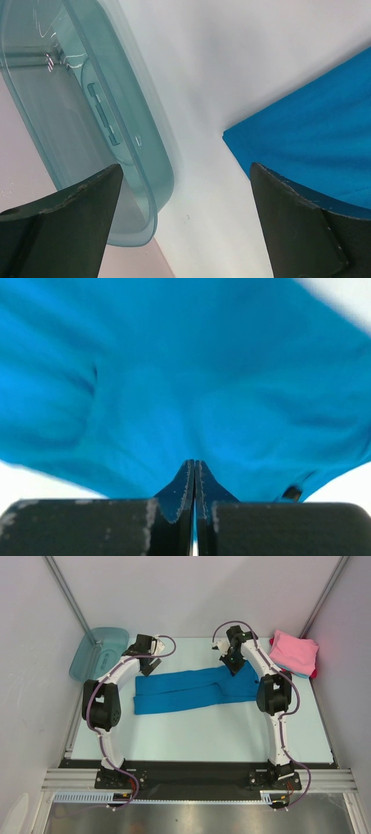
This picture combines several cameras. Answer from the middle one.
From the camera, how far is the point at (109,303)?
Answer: It's about 174 millimeters away.
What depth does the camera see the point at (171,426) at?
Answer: Roughly 219 millimeters from the viewpoint.
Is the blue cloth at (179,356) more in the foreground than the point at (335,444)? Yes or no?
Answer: yes
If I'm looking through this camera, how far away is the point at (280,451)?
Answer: That's 231 millimeters.
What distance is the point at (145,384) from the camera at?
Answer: It's 202 millimeters away.
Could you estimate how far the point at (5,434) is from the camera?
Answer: Estimated at 219 millimeters.
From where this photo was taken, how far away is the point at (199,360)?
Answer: 193 millimeters from the camera.
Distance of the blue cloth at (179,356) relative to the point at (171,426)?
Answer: They're about 57 millimeters apart.
